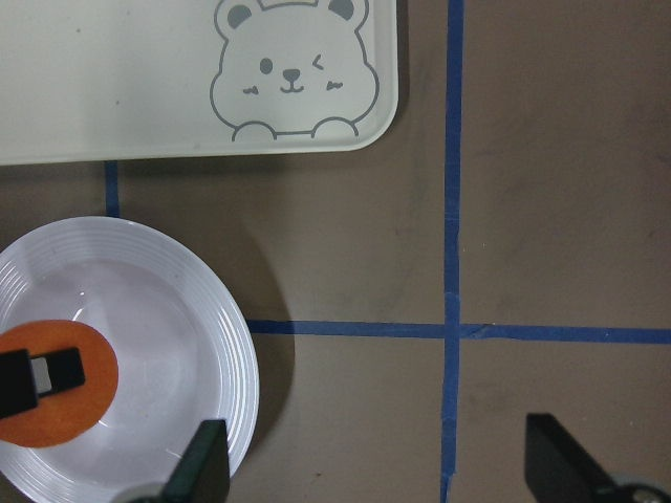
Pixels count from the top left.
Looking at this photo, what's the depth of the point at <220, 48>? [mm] 332 mm
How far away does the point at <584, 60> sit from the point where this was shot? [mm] 305 mm
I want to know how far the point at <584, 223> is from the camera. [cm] 31.4 cm
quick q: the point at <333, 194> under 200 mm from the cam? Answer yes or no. No
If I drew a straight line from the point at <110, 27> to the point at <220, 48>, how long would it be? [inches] 3.2 in
